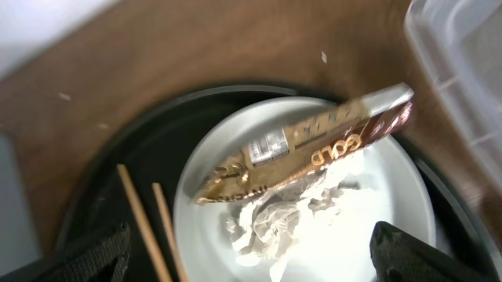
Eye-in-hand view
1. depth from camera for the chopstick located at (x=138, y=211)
23.9 cm
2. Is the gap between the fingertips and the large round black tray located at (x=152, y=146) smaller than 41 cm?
Yes
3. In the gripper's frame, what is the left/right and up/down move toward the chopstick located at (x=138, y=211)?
Left by 10.5 cm, then down by 8.9 cm
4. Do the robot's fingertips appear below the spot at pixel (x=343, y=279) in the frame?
No
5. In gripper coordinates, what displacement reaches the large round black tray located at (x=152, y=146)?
Left by 9.3 cm, then down by 3.5 cm, then forward by 14.7 cm
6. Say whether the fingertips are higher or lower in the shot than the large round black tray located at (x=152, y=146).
Lower
